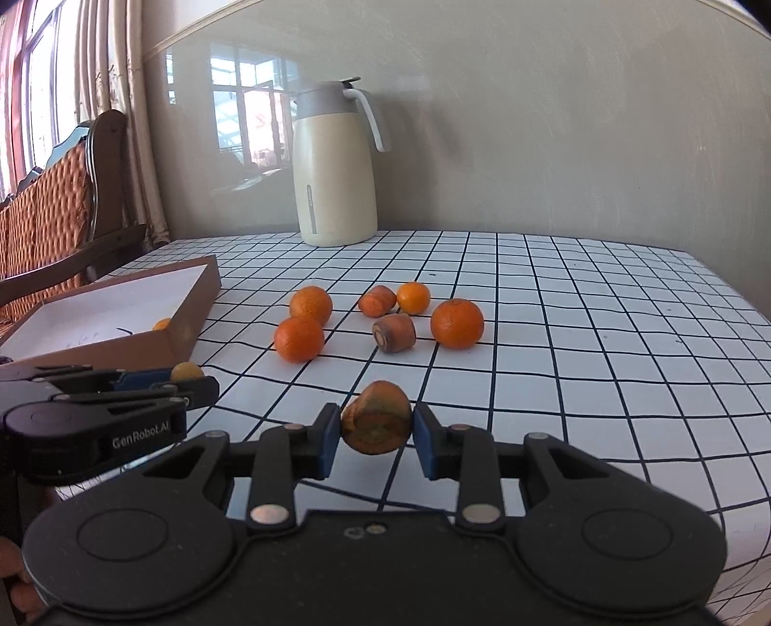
> is the mottled orange-brown fruit near (x=456, y=320) thinner than 2cm across
no
> Give the 3D distance separating the box near (x=100, y=324) and the cream thermos jug near (x=330, y=149).
42.6cm
> When you look at this photo, can you tell me which of the two, the mottled orange-brown fruit near (x=456, y=320) or the box, is positioned farther away from the camera that took it?
the box
> Please work out how wide the orange near (x=298, y=337) is.
4.0cm
> the depth at the cream thermos jug?
50.3cm
